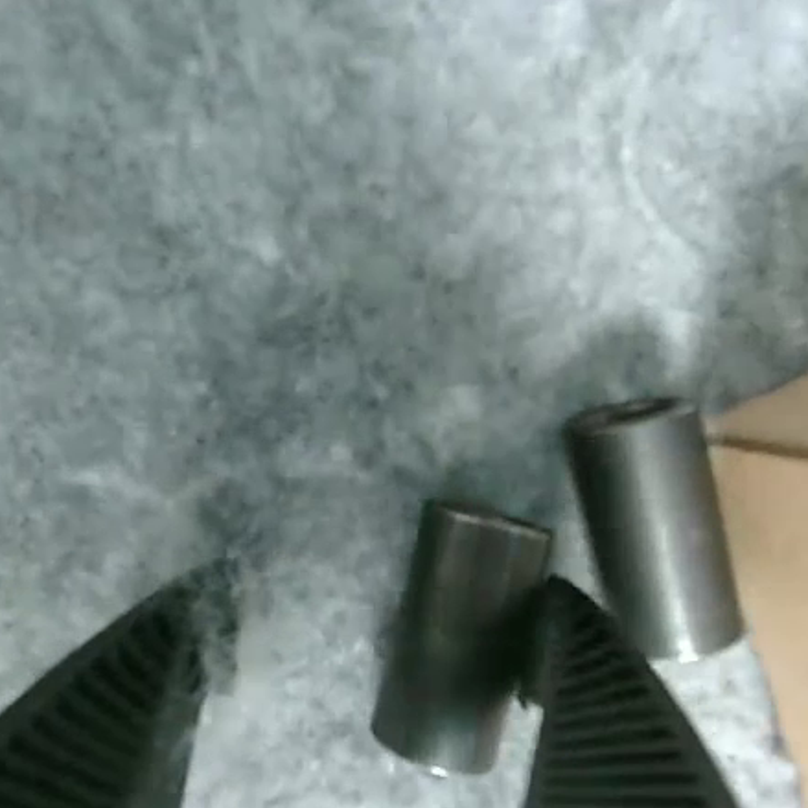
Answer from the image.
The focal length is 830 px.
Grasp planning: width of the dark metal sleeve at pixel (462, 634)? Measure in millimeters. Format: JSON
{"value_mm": 18}
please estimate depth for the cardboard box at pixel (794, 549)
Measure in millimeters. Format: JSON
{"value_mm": 117}
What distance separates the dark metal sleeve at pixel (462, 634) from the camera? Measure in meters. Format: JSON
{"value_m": 0.115}
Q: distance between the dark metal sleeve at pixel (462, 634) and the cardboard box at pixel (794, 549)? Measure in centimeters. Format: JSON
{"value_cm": 4.8}
